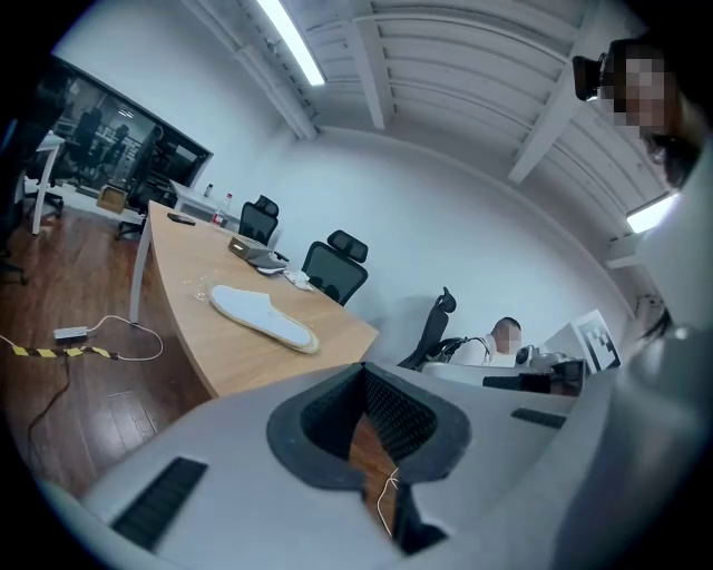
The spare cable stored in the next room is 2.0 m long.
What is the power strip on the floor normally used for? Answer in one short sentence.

It is used to supply electricity to several devices from one outlet.

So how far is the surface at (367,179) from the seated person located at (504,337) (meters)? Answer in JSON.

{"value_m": 2.11}

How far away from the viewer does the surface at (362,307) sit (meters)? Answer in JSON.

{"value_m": 1.76}

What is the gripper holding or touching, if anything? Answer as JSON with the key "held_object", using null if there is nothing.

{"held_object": null}

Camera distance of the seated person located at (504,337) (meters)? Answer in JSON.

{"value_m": 0.90}

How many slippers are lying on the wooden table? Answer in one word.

One

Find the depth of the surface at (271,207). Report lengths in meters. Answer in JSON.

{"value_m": 1.82}

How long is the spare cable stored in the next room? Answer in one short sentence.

The spare cable is 2.0 m long.

